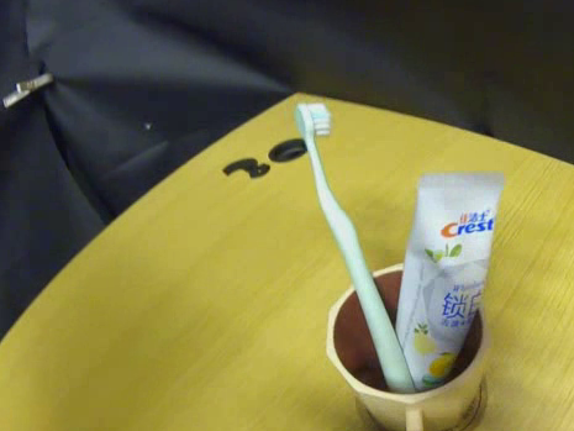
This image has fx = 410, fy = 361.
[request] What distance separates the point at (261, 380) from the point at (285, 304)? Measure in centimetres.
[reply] 7.5 centimeters
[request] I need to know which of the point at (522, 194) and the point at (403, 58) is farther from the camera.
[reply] The point at (403, 58)
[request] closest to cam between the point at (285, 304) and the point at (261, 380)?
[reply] The point at (261, 380)
